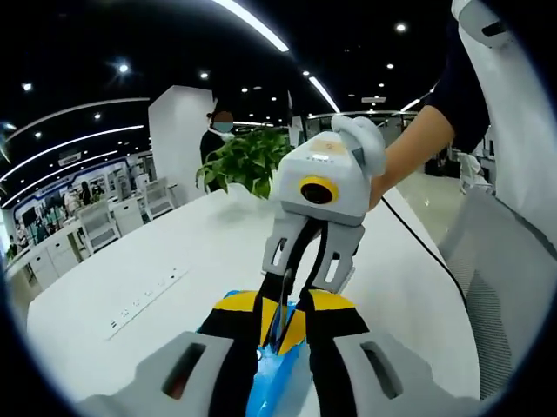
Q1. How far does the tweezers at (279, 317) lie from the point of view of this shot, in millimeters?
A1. 131

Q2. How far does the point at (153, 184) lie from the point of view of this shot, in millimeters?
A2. 2255

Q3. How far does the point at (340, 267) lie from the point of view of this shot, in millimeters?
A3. 137

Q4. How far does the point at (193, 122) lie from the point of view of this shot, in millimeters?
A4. 2887

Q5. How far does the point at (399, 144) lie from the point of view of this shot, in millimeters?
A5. 190

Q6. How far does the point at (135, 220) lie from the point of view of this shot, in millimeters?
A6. 1882

